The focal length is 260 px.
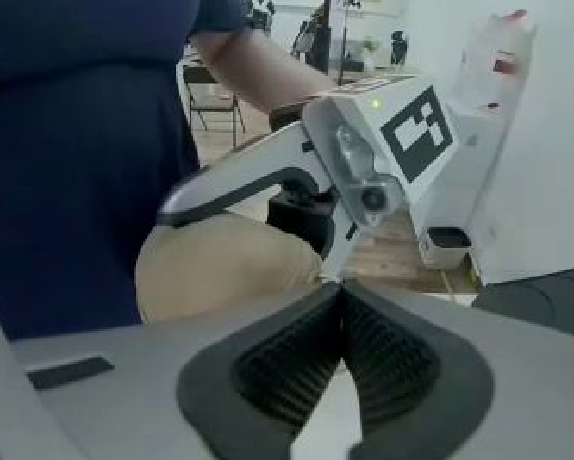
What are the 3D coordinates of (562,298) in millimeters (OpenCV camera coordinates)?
(427, 150, 292)

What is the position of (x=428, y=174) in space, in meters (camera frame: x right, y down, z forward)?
(0.101, -0.036, 0.166)

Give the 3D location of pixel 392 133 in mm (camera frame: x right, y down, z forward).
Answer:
(64, -57, 142)

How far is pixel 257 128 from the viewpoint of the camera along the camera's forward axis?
2.696 meters

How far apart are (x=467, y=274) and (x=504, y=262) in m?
0.361

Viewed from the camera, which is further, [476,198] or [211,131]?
[211,131]

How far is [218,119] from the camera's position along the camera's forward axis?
2.691 meters

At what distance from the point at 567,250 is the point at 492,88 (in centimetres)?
79.3

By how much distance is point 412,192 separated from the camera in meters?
0.166

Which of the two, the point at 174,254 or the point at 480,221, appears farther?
the point at 480,221

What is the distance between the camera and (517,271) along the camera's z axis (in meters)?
0.890

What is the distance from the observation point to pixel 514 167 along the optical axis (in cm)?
89.3

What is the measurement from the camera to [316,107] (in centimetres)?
14.4

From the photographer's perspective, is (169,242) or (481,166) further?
(481,166)

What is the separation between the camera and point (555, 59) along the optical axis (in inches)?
20.03

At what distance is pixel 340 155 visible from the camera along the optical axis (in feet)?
0.518

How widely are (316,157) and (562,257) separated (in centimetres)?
104.6

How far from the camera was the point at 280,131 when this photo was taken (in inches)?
5.73

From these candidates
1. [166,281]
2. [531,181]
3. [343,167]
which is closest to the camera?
[166,281]

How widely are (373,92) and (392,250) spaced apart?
1.548m

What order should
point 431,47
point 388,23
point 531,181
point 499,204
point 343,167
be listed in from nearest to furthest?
1. point 343,167
2. point 531,181
3. point 499,204
4. point 431,47
5. point 388,23

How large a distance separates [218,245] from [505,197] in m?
1.362

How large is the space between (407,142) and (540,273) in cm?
109.2
